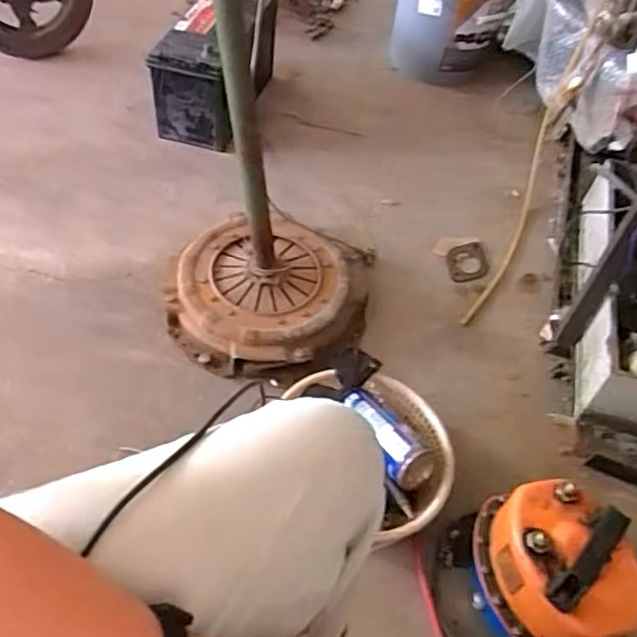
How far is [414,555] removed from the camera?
873mm

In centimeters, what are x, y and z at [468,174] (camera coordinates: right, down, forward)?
(33.9, -33.0, 143.6)

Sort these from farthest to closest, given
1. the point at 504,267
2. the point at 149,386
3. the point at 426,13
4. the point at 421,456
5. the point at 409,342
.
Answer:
1. the point at 426,13
2. the point at 504,267
3. the point at 409,342
4. the point at 149,386
5. the point at 421,456

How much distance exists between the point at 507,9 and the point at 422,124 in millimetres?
348

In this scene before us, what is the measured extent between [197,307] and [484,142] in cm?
88.0

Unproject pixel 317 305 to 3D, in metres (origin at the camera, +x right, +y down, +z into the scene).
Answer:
(-0.003, -0.024, 1.058)

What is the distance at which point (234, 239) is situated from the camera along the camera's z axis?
1.131 metres

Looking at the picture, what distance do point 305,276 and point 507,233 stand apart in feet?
1.596

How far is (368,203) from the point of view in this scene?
4.392 ft

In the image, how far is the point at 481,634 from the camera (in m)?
0.806

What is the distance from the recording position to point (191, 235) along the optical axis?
1.189 meters

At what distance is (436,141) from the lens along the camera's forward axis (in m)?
1.506

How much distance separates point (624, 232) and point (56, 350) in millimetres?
901

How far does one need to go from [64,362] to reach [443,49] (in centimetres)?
122.4

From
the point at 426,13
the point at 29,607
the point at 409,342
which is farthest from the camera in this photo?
the point at 426,13

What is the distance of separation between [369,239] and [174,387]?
1.685 feet

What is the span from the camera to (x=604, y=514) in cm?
71.3

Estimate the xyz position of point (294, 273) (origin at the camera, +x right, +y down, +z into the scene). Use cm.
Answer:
(-4.4, -8.1, 109.4)

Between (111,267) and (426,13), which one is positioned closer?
(111,267)

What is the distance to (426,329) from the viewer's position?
113.4 cm

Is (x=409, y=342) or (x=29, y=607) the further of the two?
(x=409, y=342)

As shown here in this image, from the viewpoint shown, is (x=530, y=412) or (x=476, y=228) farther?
(x=476, y=228)

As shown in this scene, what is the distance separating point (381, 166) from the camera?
141.4 cm
